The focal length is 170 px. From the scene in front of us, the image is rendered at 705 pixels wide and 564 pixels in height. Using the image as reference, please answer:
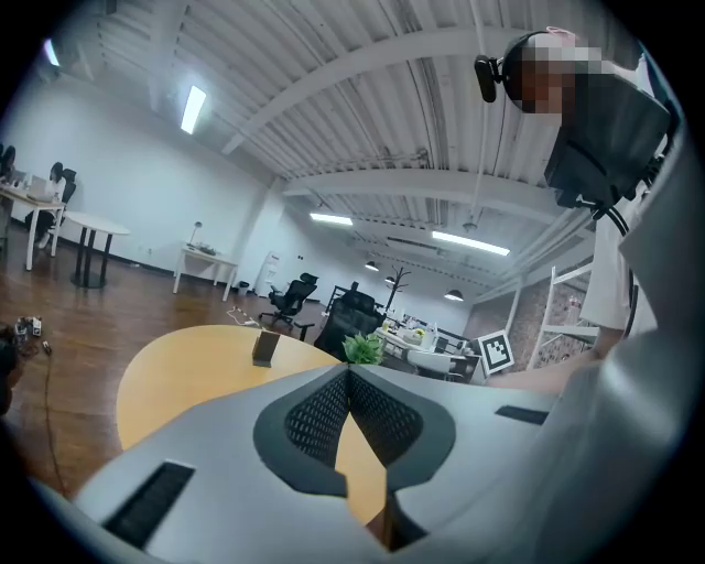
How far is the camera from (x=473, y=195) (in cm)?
161.1

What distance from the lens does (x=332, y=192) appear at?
2.974m

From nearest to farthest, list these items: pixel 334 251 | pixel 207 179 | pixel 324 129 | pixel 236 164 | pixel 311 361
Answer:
1. pixel 311 361
2. pixel 324 129
3. pixel 207 179
4. pixel 236 164
5. pixel 334 251

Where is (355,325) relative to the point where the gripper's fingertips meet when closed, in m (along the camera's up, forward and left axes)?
(-0.422, 1.458, -0.065)

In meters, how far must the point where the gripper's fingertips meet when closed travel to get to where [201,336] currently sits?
0.867

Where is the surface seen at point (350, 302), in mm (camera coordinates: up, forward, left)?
(-258, 1636, -31)

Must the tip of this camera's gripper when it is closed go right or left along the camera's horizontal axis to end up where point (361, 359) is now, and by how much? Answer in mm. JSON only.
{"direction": "right", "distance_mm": 50}

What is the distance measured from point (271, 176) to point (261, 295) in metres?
3.065

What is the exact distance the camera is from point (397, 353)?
3.627m

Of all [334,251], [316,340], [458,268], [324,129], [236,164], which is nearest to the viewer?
[316,340]

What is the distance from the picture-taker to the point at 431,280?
5045mm

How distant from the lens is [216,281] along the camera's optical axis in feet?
10.721

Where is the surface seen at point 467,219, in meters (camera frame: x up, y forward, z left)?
(1.053, 2.606, -2.221)

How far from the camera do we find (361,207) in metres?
4.020

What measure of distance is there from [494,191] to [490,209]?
0.740m

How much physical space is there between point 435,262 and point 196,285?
20.169 feet

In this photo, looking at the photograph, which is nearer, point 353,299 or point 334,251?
point 353,299

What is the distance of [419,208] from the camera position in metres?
3.033

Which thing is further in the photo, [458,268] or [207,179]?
[458,268]

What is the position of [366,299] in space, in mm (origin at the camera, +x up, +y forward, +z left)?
(-223, 1618, -182)

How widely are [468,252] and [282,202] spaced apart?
4.709 m

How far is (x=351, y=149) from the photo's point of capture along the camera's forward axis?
7.013ft

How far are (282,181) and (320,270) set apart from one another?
3111 mm

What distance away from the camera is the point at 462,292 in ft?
15.323

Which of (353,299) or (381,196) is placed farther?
(381,196)

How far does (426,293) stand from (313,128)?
16.775ft

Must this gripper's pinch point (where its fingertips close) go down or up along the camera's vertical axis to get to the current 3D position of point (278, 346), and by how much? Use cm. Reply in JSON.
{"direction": "down", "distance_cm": 33.9}
